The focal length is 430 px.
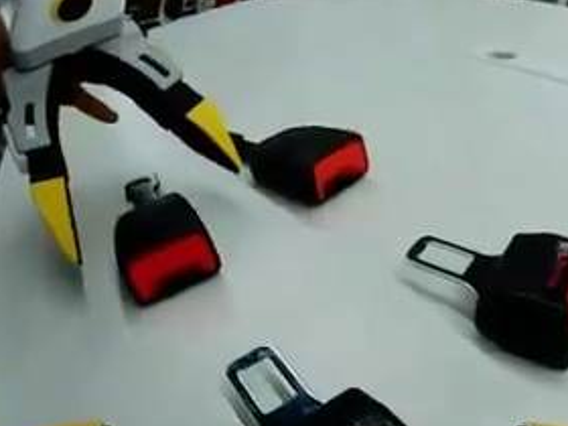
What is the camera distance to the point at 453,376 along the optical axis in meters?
0.14

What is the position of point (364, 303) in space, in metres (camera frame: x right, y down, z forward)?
(0.035, 0.039, 0.184)

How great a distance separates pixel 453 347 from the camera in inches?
6.04

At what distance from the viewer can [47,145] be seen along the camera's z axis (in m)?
0.22

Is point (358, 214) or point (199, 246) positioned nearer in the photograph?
point (199, 246)

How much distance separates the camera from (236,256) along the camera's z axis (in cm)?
23.2

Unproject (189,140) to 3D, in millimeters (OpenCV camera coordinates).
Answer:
(-58, -45, 260)

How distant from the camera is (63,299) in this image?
23.3cm

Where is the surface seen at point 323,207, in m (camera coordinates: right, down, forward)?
(0.023, -0.003, 0.255)

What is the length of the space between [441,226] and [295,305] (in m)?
0.09

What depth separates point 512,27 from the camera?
61.9 centimetres

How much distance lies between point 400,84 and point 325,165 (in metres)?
0.22

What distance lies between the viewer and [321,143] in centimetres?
26.2

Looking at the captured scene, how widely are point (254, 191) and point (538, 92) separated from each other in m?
0.29

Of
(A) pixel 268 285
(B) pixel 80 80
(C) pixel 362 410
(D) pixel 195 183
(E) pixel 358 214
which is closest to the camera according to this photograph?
(C) pixel 362 410

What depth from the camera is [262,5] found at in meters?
1.45

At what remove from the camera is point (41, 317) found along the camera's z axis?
22.2cm

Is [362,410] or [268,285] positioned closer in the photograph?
[362,410]

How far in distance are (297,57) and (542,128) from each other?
0.40 meters

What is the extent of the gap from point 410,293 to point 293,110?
26.9cm

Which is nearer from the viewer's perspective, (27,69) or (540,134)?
(27,69)

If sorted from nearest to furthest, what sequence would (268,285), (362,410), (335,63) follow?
(362,410), (268,285), (335,63)

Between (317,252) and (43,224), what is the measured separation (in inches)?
9.73
